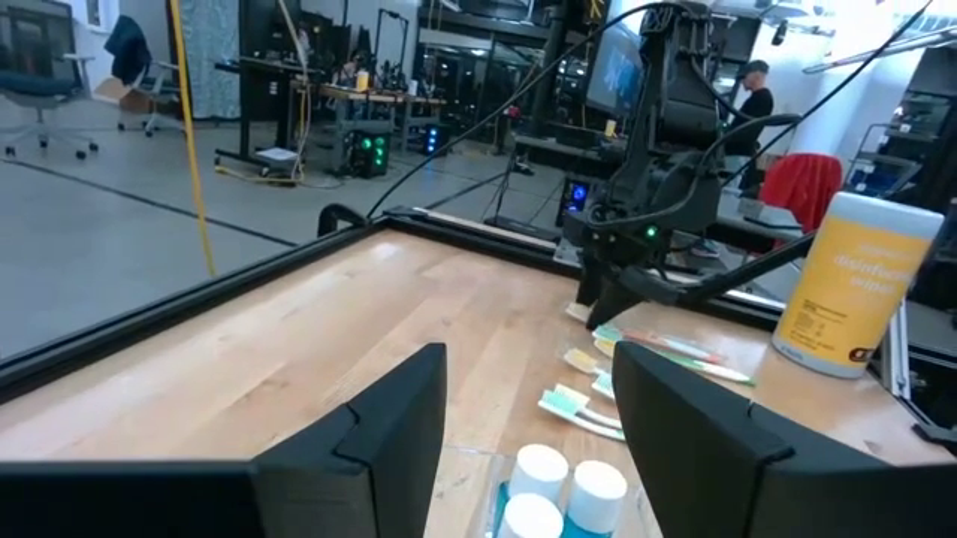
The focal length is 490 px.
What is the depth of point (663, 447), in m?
0.083
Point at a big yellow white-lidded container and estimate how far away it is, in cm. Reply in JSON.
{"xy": [875, 233], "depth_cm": 54.0}
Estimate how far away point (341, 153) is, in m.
4.906
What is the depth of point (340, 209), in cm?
74.0
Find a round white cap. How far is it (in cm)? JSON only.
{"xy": [600, 486], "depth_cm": 20.5}
